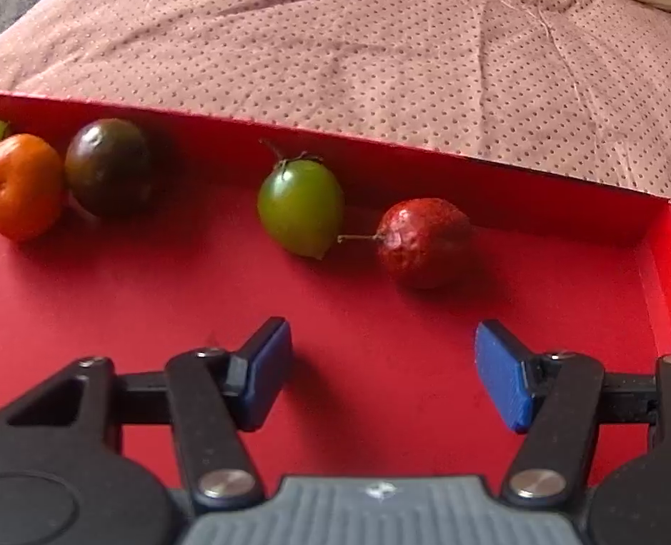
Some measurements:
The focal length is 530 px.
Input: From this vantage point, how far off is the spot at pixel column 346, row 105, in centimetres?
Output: 24.6cm
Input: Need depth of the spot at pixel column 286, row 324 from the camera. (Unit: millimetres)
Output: 147mm
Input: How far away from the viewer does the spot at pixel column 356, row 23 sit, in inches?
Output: 11.0in
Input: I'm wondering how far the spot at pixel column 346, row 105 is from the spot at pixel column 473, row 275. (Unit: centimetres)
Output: 10.6cm
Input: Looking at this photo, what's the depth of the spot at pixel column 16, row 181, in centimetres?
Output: 16.6cm
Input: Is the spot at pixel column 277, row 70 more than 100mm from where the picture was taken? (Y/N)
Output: Y
